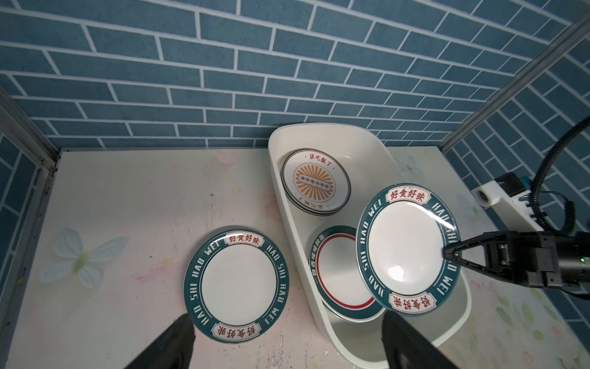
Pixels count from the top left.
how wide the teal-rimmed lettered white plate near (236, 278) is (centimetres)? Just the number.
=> 17.9
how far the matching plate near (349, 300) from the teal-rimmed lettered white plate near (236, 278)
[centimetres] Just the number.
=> 21.9
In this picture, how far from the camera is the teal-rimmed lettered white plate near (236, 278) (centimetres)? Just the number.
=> 38.1
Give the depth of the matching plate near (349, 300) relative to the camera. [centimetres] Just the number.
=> 40.0
